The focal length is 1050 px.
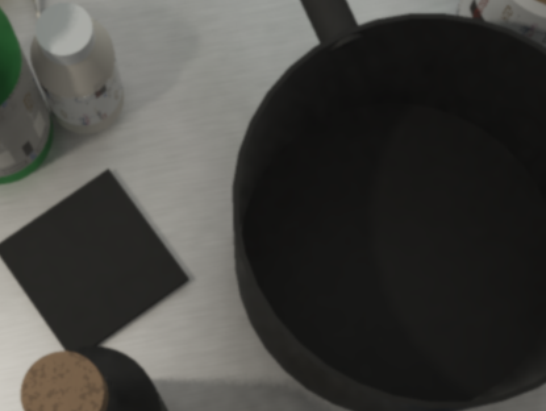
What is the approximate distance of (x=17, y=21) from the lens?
25.90 inches

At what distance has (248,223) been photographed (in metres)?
0.626

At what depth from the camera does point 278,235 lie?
0.625 m

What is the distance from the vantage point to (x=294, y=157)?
63.9 centimetres

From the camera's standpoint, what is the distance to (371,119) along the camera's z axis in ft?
2.125

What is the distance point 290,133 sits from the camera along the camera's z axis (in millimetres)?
626

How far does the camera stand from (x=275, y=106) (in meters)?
0.552

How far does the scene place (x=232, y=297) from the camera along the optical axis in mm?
618
